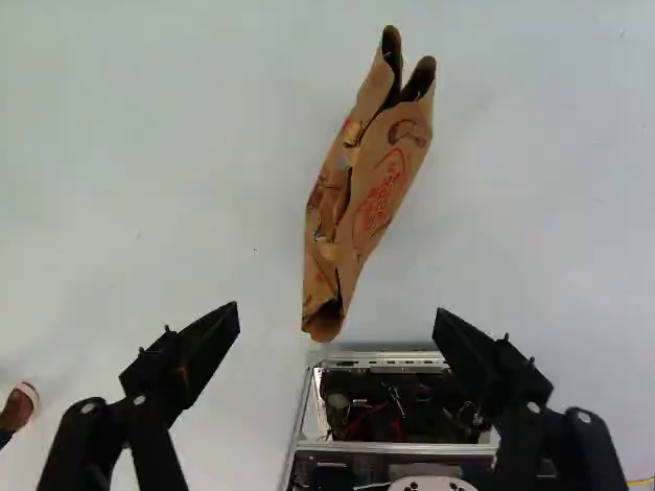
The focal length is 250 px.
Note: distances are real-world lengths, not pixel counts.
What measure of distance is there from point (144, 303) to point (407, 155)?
889 millimetres

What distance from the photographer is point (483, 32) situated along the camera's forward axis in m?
0.499

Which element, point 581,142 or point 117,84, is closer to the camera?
point 581,142

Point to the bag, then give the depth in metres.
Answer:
[369, 189], 0.372 metres

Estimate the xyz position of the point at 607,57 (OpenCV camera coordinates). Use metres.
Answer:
(0.580, -0.390, 0.482)

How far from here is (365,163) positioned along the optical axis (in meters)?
0.313

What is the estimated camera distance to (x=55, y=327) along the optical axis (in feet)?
2.938

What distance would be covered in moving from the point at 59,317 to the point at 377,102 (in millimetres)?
1242

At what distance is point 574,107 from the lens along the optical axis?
514 millimetres

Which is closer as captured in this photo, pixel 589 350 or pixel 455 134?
pixel 455 134

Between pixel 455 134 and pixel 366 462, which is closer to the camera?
pixel 366 462

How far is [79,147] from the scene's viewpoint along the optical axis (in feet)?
2.216

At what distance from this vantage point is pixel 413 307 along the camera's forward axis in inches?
27.36

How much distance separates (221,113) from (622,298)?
1.133m

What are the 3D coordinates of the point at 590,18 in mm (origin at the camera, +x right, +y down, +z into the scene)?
(530, -460, 469)

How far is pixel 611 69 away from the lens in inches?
19.16

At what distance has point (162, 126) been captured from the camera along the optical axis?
635 millimetres

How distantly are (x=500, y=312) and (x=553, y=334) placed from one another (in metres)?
0.172
